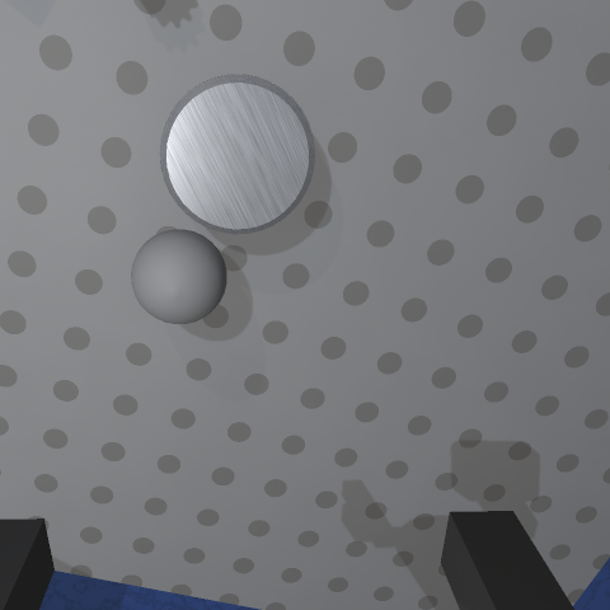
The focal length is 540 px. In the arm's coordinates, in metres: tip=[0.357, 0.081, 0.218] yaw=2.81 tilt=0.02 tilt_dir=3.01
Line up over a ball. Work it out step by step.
Ball: at (178, 276)
Spot straight below the gripper: (236, 221)
Offset right in the image ≈ -0.033 m
Offset up in the image ≈ -0.016 m
Image right, in the arm's axes = (cos(yaw), sin(yaw)) = (cos(2.81), sin(2.81)) = (-0.946, 0.326)
Image up, in the arm's axes = (-sin(yaw), cos(yaw)) = (-0.326, -0.946)
Move = offset right × image right + offset up × image up = -0.033 × (-0.946, 0.326) + (-0.016) × (-0.326, -0.946) = (0.036, 0.004) m
Goal = tip + move = (0.357, 0.081) + (0.036, 0.004) = (0.393, 0.085) m
Distance to move = √(0.036² + 0.004²) = 0.036 m
Lined up before the move (within 0.02 m)? 0.036 ≥ 0.02, so no
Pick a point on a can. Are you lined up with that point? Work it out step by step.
Can: at (237, 154)
Spot straight below the gripper: (236, 221)
Offset right in the image ≈ 0.001 m
Offset up in the image ≈ 0.046 m
Image right, in the arm's axes = (cos(yaw), sin(yaw)) = (cos(2.81), sin(2.81)) = (-0.946, 0.326)
Image up, in the arm's axes = (-sin(yaw), cos(yaw)) = (-0.326, -0.946)
Move = offset right × image right + offset up × image up = 0.001 × (-0.946, 0.326) + 0.046 × (-0.326, -0.946) = (-0.016, -0.043) m
Goal = tip + move = (0.357, 0.081) + (-0.016, -0.043) = (0.341, 0.038) m
Distance to move = √((-0.016)² + (-0.043)²) = 0.046 m
Lined up (within 0.02 m)? 0.046 ≥ 0.02, so no
